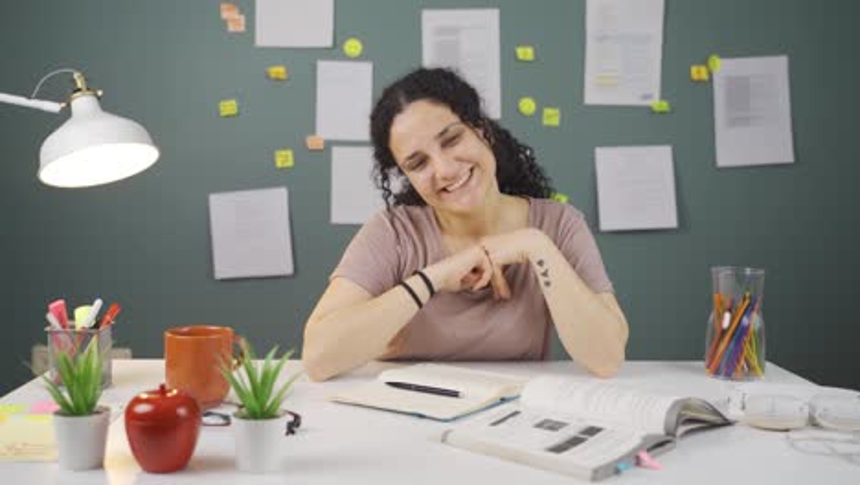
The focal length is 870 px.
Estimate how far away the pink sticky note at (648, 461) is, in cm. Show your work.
Endpoints: (636, 458), (660, 464)
Real span ≈ 3.1 cm
Span in the image = √((660 − 636)² + (464 − 458)²) = 25 px
Depth = focal length × real span / span in the image = 870 × 3.1 / 25 = 107.9 cm
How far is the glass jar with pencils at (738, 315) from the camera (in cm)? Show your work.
Endpoints: (735, 266), (734, 379)
Real span ≈ 20.6 cm
Span in the image = √((735 − 734)² + (379 − 266)²) = 113 px
Depth = focal length × real span / span in the image = 870 × 20.6 / 113 = 158.6 cm
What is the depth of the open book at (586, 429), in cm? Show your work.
Endpoints: (441, 438), (730, 420)
Real span ≈ 38.7 cm
Span in the image = √((730 − 441)² + (438 − 420)²) = 290 px
Depth = focal length × real span / span in the image = 870 × 38.7 / 290 = 116.1 cm
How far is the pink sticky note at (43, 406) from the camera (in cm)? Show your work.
Endpoints: (30, 407), (58, 407)
Real span ≈ 4.2 cm
Span in the image = 58 − 30 = 28 px
Depth = focal length × real span / span in the image = 870 × 4.2 / 28 = 130.5 cm
